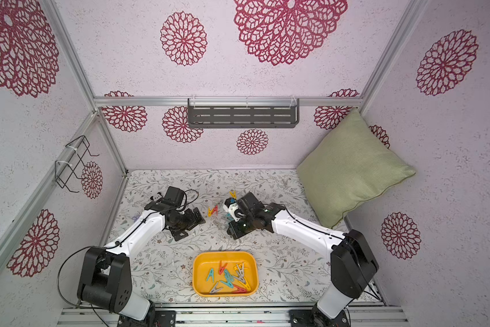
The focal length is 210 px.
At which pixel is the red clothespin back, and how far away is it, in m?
(222, 267), 0.873 m
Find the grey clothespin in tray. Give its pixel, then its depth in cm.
(213, 290), 81.6 cm
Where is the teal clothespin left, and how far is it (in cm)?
(211, 273), 85.4 cm
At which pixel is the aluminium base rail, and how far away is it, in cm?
(392, 321), 77.5 cm
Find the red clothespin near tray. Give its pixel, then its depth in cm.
(239, 290), 81.8 cm
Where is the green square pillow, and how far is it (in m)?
(351, 165), 0.873 m
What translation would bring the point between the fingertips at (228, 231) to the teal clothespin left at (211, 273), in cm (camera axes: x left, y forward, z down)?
6.7, -0.9, 16.4
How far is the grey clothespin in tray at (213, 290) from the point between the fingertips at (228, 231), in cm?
22.7
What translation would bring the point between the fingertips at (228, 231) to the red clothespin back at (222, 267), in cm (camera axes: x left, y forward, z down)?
2.2, 1.0, 14.8
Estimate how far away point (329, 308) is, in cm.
61.9
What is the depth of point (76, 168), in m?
0.803
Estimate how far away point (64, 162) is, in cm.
74.9
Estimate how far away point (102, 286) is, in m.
0.449
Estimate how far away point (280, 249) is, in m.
0.937
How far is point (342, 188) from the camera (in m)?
0.880
